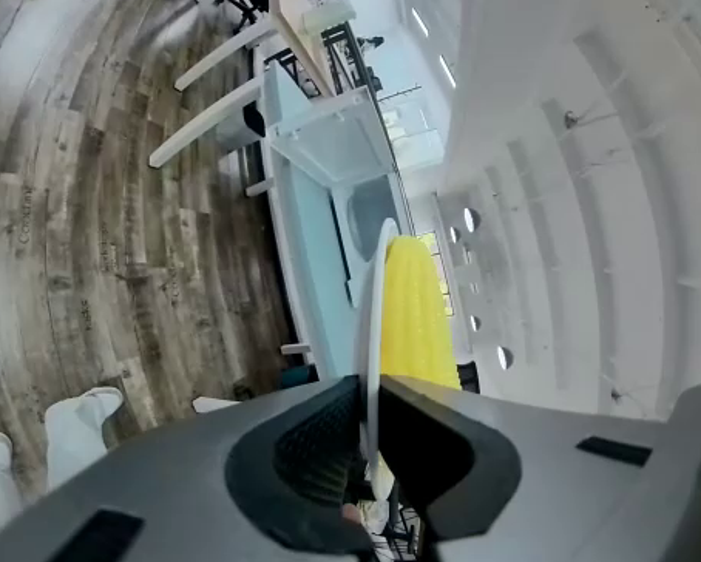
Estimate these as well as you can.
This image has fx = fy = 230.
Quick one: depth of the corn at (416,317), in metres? It's roughly 0.113 m from the lens.
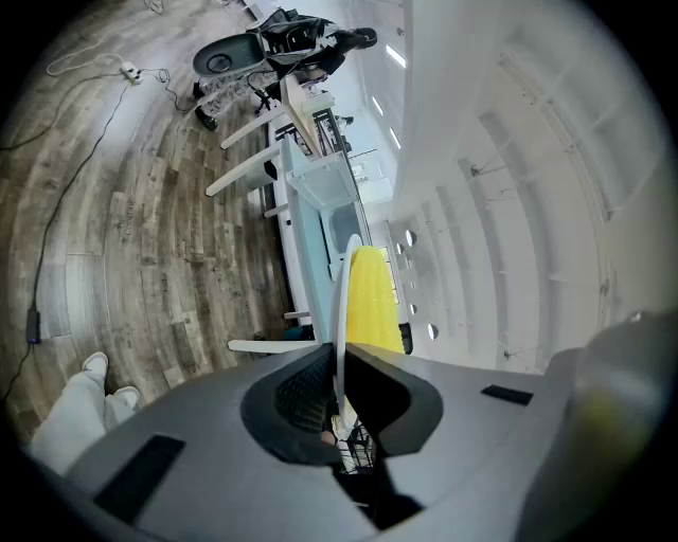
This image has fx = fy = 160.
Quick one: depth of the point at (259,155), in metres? It's roughly 0.771 m from the lens.
